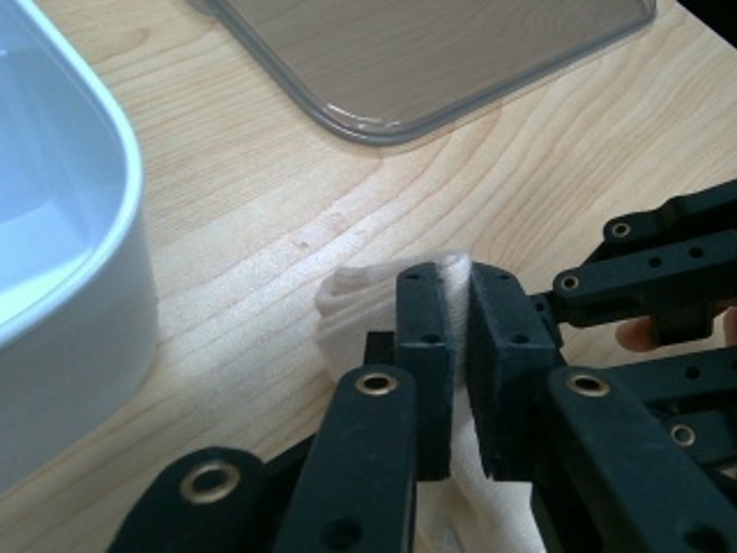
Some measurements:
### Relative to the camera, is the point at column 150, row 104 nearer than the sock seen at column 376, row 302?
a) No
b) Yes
a

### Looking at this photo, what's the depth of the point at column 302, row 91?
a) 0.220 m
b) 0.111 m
a

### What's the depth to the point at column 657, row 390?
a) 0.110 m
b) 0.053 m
a

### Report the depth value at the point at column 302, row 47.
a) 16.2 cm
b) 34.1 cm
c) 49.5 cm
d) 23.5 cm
d

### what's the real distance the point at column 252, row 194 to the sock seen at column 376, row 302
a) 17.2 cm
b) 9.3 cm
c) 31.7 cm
b

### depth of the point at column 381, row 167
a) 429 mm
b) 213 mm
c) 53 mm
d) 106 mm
b

